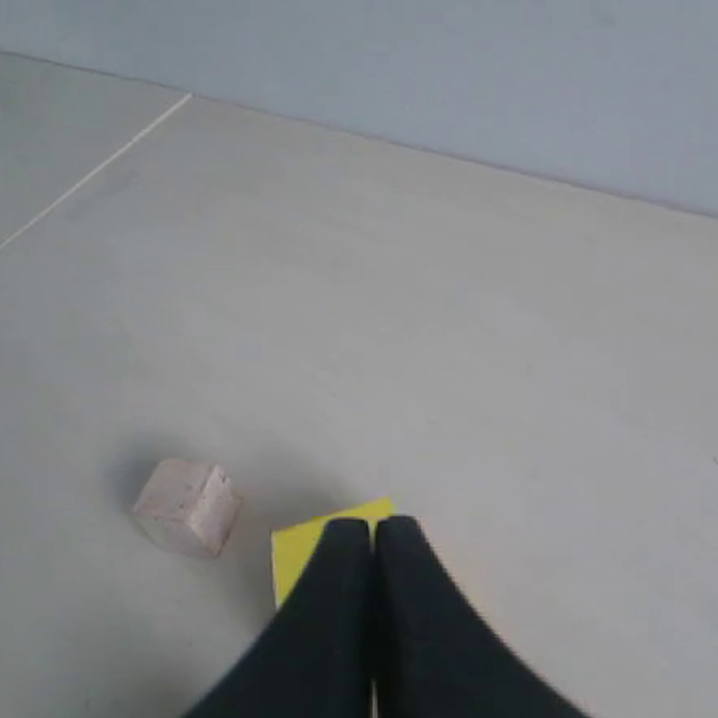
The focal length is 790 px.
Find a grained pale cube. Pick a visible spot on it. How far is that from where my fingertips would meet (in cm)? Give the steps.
Where the fingertips would meet: pixel (372, 580), depth ≈ 12.0 cm
Grained pale cube: pixel (187, 507), depth ≈ 44.1 cm
Forward = object depth - fingertip depth = 44.1 - 12.0 = 32.1 cm
Right of the fingertips ≈ -9.8 cm
Down from the fingertips ≈ 5.0 cm
Distance = √(forward² + right² + down²) = √(32.1² + (-9.8)² + 5.0²) = 33.9 cm
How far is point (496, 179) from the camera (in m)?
0.620
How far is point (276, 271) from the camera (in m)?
0.631
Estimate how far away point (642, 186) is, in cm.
54.6
